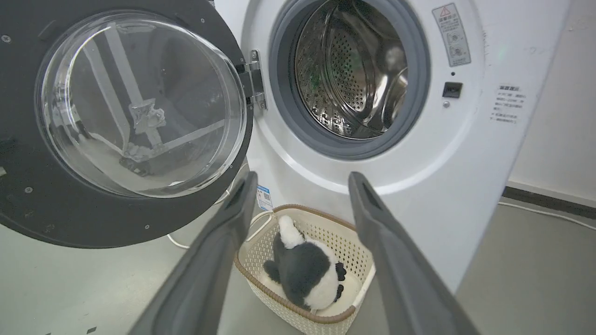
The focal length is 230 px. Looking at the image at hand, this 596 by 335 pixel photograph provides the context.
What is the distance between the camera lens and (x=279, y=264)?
1.869 ft

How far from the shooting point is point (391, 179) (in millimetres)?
450

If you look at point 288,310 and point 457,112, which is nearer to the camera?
point 457,112

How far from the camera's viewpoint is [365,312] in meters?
0.525

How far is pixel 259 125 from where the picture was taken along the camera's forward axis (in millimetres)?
624

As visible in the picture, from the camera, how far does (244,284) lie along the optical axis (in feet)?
2.006

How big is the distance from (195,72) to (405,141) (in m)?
0.417

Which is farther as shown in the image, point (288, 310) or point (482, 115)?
point (288, 310)

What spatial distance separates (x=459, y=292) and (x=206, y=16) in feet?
2.731

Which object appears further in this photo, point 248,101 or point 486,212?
point 248,101

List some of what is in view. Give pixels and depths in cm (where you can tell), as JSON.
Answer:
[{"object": "white cable", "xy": [544, 212]}, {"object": "door", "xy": [116, 217]}, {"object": "steel drum", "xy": [355, 69], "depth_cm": 75.3}]

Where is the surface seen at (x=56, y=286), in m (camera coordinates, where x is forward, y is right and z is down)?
(0.653, -0.735, 0.374)

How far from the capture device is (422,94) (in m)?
0.355

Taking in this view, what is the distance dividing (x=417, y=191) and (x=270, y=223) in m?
0.375

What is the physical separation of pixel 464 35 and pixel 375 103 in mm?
498

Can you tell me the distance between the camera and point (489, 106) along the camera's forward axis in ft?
0.959

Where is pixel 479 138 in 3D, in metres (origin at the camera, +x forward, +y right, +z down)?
(0.315, 0.255, -0.037)

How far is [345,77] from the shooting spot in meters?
0.766
